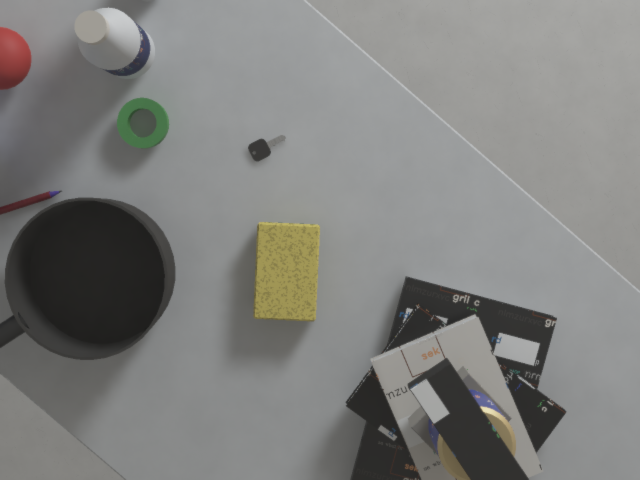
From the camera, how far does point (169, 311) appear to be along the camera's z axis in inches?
56.27

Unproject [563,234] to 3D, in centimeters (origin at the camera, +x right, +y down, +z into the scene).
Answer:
(27.1, -0.6, 142.5)

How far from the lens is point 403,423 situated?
1.362 meters

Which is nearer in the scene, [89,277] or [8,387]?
[89,277]

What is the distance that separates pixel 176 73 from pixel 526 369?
0.506m

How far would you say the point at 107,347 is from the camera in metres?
1.393

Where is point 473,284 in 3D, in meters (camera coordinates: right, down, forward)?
(0.171, 0.050, 1.428)

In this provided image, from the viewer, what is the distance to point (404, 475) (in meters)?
1.415

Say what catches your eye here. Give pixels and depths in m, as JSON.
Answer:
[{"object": "pot", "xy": [87, 278], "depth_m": 1.424}]

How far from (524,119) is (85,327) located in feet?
3.650

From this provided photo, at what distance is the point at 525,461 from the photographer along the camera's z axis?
1364 mm

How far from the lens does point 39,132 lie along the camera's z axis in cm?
142.0

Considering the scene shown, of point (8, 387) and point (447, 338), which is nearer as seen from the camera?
point (447, 338)

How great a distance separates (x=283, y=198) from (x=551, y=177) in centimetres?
98.6

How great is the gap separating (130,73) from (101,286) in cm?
24.0

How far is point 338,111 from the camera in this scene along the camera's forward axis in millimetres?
1419

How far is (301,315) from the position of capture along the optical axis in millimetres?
1399
